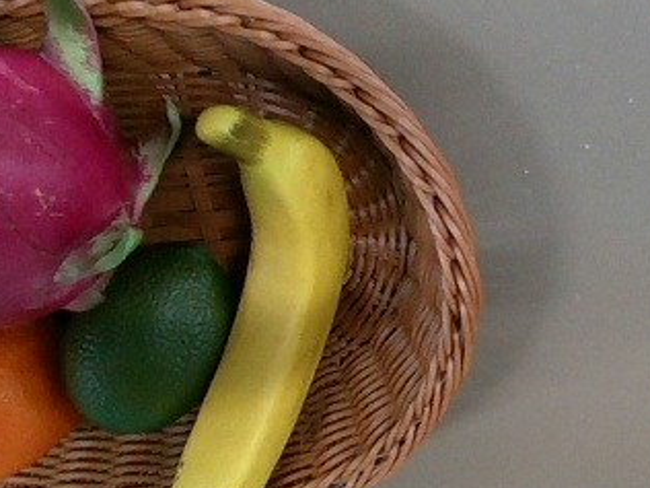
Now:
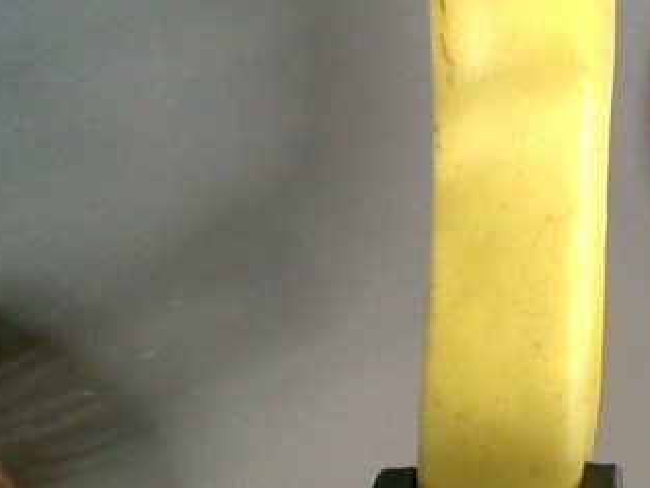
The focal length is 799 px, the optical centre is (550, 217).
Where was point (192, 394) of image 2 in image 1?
[608, 198]
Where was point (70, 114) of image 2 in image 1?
out of view
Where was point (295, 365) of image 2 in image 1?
out of view
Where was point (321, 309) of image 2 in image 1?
out of view
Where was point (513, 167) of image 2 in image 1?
out of view
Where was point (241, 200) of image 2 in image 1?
out of view
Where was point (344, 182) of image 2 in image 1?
out of view
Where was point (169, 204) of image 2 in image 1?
out of view
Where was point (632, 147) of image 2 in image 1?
out of view
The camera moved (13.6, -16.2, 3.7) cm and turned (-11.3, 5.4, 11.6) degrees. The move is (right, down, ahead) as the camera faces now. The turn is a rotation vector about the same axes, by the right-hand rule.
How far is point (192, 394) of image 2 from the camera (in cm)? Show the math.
In image 1: (608, 198)
Lens distortion: small
Corrected for the turn = (608, 198) rotated by (11.3, -5.4, -11.6) degrees = (512, 35)
Parallax in y = 35 - 394 = -359 px
Pixels from centre = 35 - 217 = -182 px
Depth = (focal length * move down - pixels from centre * move ahead) / parallax = (799 * (-16.2) - (-182) * 3.7) / (-359) = (-12943.8 - (-673.4)) / (-359) = -12270.4 / (-359) = 34.2 cm
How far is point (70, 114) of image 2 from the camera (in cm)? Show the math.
In image 1: out of view, so can't triangulate
Estimated depth ~ 27.3 cm
